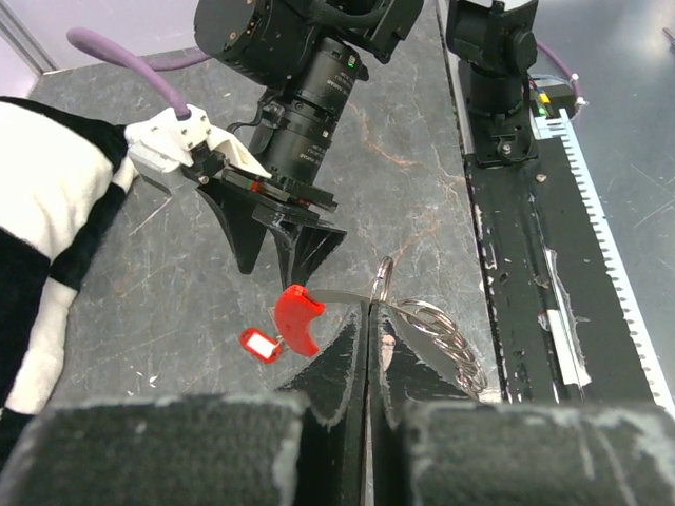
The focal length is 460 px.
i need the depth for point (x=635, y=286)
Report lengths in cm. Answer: 39.6
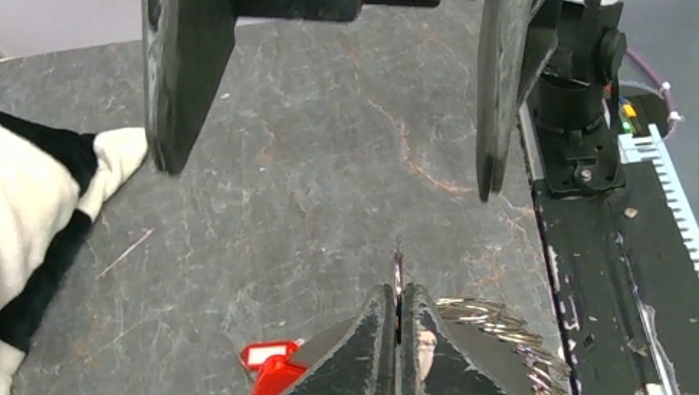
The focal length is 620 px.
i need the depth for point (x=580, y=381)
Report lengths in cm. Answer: 43.7
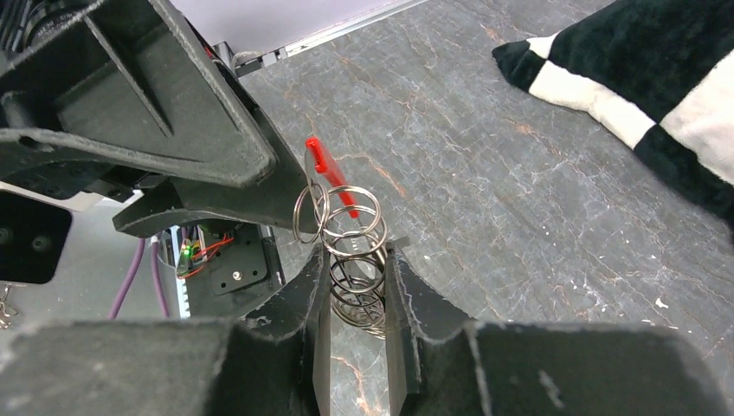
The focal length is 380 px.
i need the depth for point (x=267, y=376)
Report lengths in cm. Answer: 5.0
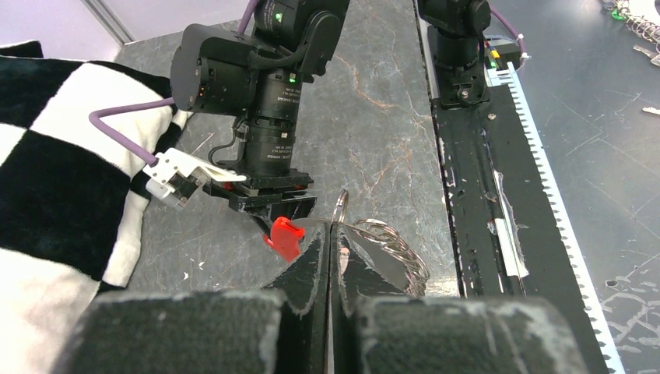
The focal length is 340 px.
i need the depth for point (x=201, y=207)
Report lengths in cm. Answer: 51.0
